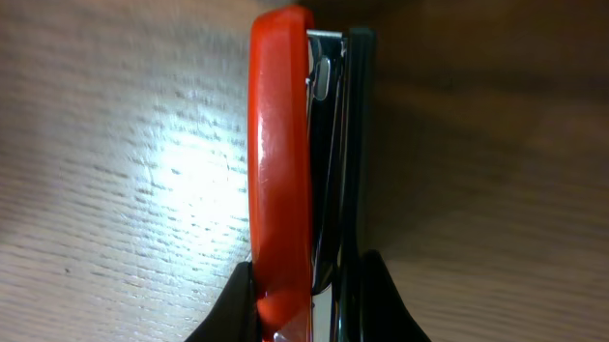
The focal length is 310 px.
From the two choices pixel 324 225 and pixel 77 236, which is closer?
pixel 324 225

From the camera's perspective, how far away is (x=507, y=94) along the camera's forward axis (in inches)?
3.18

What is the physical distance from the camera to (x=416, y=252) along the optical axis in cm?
10.3

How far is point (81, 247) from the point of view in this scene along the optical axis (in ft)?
0.369

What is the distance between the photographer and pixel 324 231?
0.264 ft

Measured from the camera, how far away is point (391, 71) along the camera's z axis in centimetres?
8.0

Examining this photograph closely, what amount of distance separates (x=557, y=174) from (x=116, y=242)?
143 millimetres

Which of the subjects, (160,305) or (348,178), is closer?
(348,178)

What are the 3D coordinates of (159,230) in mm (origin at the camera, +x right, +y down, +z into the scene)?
(-50, 20, 107)

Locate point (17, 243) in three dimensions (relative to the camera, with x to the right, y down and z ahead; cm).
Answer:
(-10.5, 2.7, 11.4)

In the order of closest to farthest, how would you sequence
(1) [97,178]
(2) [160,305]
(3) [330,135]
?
(3) [330,135] < (1) [97,178] < (2) [160,305]

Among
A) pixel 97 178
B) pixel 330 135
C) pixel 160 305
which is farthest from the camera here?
pixel 160 305

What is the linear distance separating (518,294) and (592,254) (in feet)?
0.082

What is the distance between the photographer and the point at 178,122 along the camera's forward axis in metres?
0.090

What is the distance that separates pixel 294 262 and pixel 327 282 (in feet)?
0.049

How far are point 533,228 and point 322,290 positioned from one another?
0.225 feet

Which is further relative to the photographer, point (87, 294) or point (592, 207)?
point (87, 294)

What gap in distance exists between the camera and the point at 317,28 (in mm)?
77

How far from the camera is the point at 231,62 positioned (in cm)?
8.3

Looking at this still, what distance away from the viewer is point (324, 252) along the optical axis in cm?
8.2

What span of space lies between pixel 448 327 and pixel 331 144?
0.090m

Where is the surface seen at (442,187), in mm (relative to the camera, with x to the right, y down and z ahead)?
(41, 5, 93)

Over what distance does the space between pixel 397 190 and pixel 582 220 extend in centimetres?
5.7
